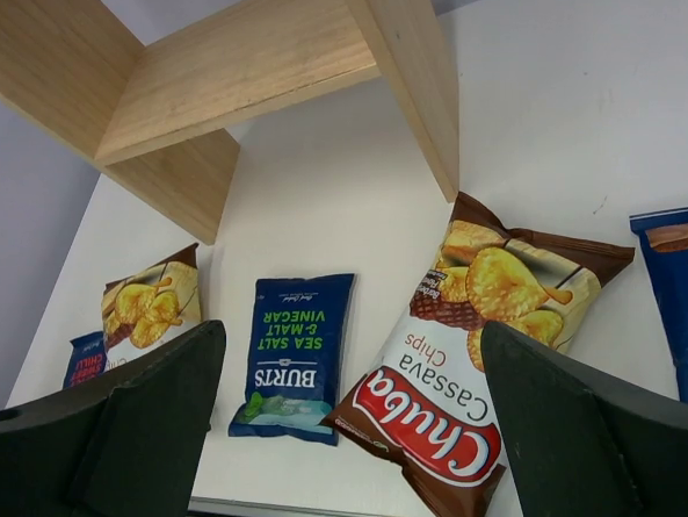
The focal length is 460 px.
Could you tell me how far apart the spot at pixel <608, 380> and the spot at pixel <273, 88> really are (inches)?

16 inches.

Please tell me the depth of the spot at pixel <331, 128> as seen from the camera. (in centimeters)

71 centimeters.

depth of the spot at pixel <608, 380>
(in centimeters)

9 centimeters.

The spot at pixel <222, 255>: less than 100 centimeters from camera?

Yes.

